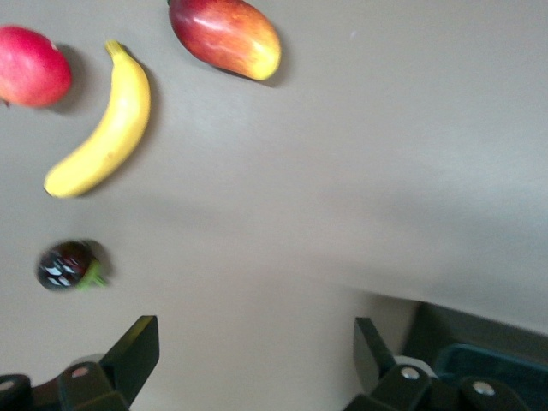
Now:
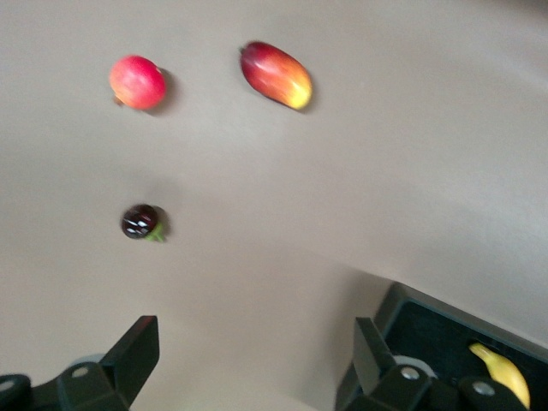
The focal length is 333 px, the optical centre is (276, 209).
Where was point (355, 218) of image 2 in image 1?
[363, 225]
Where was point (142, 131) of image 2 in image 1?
[51, 138]
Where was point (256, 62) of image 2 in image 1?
[193, 16]
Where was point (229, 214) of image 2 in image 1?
[189, 239]
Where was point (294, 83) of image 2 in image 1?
[253, 42]
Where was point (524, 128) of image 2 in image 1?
out of view
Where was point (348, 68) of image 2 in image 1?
[331, 12]
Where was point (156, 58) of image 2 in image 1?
[51, 28]
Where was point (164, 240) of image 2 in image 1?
[107, 283]
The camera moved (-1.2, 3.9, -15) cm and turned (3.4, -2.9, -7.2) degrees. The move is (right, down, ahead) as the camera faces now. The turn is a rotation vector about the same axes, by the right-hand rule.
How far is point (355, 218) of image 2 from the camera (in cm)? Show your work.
In image 1: (363, 225)
Lens distortion: small
Corrected for the turn = (363, 225) rotated by (-3.4, 2.9, 7.2) degrees = (378, 257)
Disparity in y = 257 − 218 = 39 px
Pixels from centre = 257 − 209 = 48 px
Depth = (focal length × move down − pixels from centre × move ahead) / disparity = (333 × 3.9 − 48 × (-15)) / 39 = (1298.7 − (-720)) / 39 = 2018.7 / 39 = 51.8 cm
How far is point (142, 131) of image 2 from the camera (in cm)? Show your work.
In image 1: (51, 138)
Lens distortion: small
Corrected for the turn = (51, 138) rotated by (-3.4, 2.9, 7.2) degrees = (86, 135)
Disparity in x = 86 − 142 = -56 px
Pixels from centre = 86 − 276 = -190 px
Depth = (focal length × move right − pixels from centre × move ahead) / disparity = (333 × (-1.2) − (-190) × (-15)) / (-56) = (-399.6 − 2850) / (-56) = -3249.6 / (-56) = 58.0 cm
